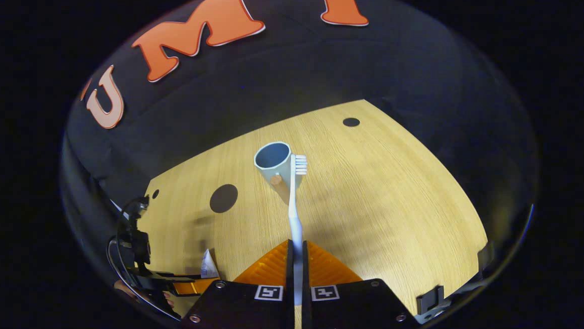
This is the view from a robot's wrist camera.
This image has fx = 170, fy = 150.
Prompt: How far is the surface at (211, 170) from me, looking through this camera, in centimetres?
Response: 48.3

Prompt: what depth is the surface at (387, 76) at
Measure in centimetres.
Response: 41.9

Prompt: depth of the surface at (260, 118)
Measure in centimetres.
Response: 52.4

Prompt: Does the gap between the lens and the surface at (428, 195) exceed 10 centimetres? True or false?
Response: true

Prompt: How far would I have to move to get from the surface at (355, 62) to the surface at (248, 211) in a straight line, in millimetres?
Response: 572

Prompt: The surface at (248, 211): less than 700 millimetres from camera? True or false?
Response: true

